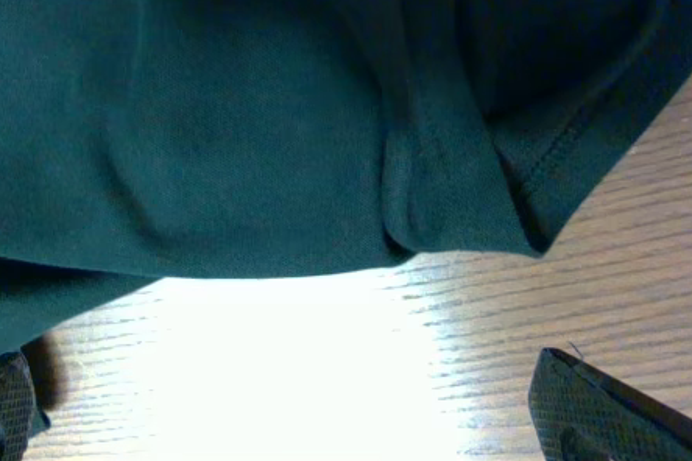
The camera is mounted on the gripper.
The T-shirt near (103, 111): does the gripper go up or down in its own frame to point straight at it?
Up.
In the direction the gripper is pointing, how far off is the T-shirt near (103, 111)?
About 0.090 m.
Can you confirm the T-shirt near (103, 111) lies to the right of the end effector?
no
